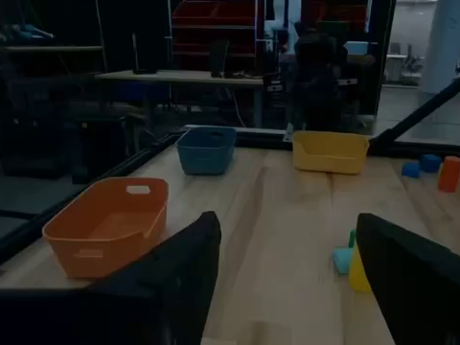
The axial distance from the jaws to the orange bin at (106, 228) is 27.0 cm.
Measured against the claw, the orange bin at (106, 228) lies left.
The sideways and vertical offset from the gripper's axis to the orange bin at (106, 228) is 22.5 cm to the left and 15.3 cm down.
